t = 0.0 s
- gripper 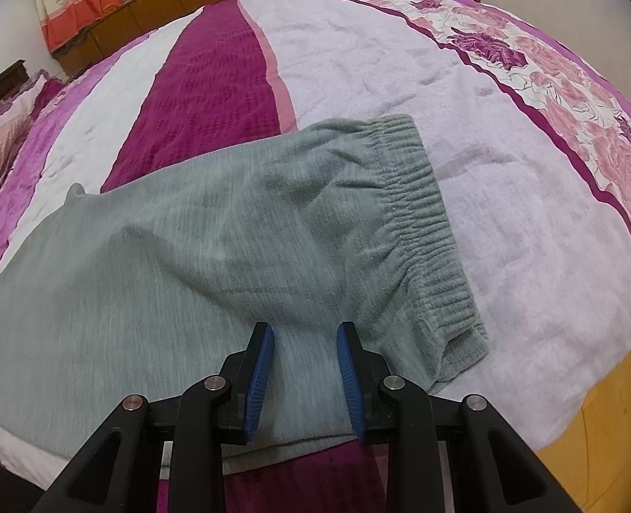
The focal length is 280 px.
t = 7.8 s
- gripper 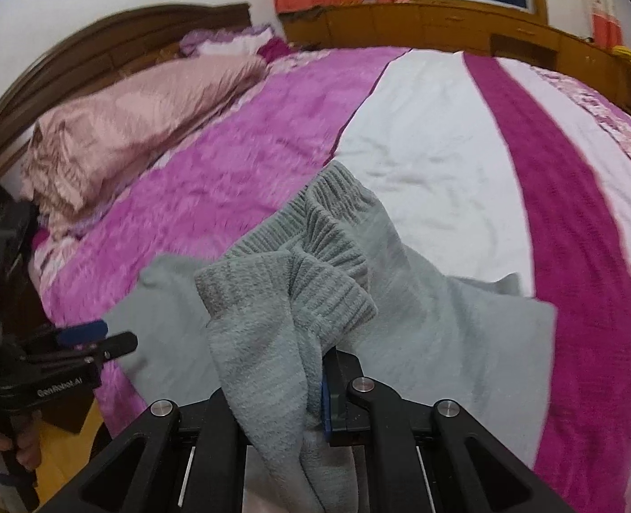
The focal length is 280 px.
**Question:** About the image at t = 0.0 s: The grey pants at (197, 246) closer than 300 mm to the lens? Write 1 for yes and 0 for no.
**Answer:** 1

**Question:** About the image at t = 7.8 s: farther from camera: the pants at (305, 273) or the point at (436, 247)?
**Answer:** The point at (436, 247).

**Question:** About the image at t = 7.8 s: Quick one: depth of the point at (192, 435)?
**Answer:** The point at (192, 435) sits about 61 mm away.

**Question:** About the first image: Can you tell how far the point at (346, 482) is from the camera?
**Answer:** I'd say 81 mm.

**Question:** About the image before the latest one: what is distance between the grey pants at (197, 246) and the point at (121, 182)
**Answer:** I get 140 mm.

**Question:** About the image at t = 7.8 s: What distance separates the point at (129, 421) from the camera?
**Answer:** About 178 mm from the camera.

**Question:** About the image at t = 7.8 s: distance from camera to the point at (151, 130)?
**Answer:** I'd estimate 525 mm.

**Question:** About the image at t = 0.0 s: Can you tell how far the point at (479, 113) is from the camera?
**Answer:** The camera is 158 mm from the point at (479, 113).

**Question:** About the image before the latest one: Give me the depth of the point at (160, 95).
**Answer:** 271 mm.

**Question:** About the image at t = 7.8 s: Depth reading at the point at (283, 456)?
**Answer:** Depth: 66 mm.

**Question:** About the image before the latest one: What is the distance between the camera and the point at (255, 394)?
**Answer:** Roughly 74 mm from the viewpoint.

